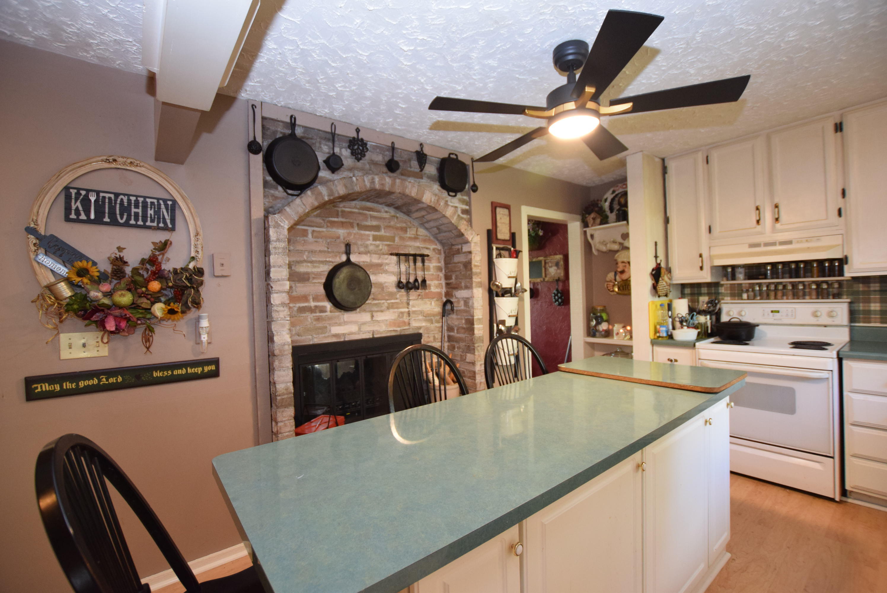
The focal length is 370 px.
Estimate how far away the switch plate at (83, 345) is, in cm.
162.2
